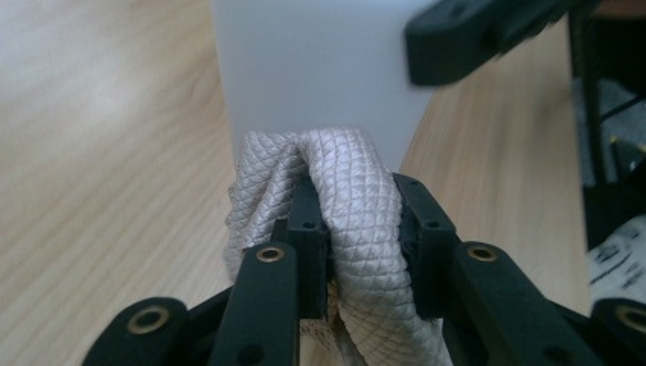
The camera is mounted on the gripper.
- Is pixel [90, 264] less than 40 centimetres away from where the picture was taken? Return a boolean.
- true
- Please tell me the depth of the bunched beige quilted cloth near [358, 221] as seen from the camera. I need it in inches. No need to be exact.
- The depth is 3 inches.
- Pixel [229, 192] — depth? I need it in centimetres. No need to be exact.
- Depth: 18 centimetres.
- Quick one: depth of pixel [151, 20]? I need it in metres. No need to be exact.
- Roughly 0.26 metres.
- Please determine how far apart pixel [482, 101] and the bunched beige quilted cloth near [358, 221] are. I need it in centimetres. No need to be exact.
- About 22 centimetres apart.
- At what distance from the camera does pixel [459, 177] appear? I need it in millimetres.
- Close to 205 millimetres.
